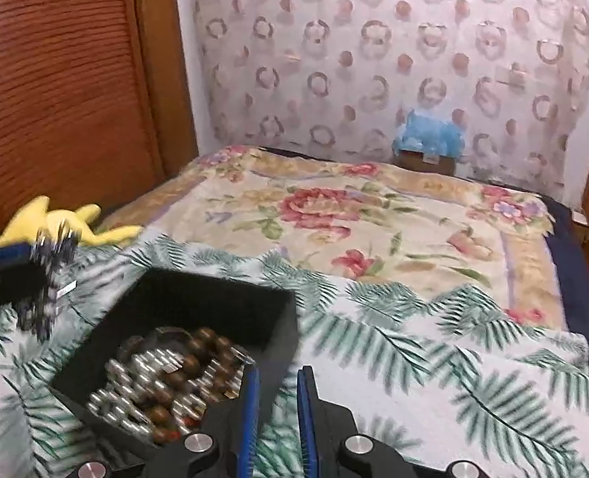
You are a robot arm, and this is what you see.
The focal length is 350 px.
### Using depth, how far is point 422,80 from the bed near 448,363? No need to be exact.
183cm

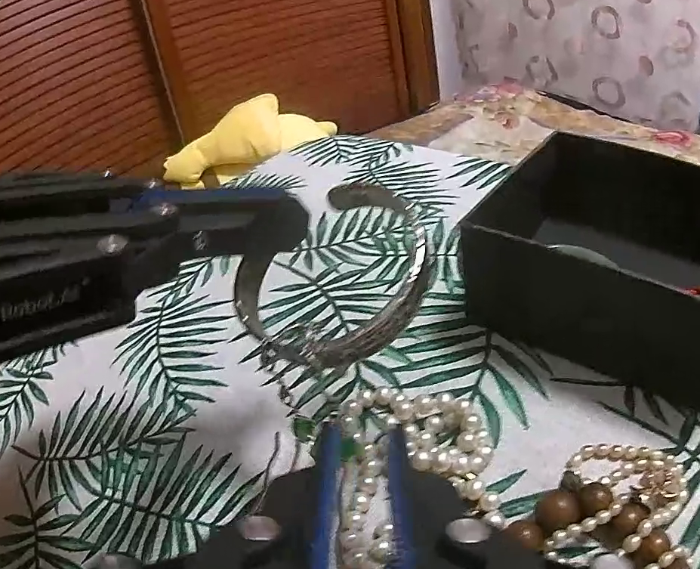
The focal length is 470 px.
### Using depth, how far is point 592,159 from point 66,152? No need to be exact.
88cm

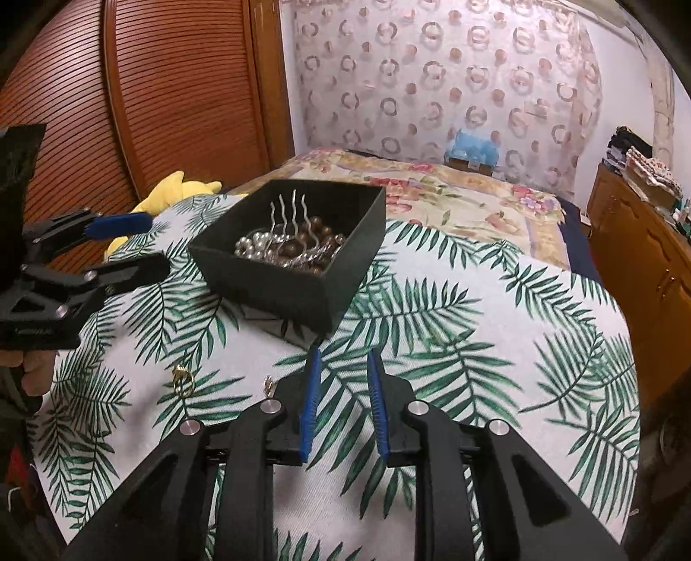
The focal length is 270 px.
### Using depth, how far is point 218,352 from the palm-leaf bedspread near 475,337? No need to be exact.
19cm

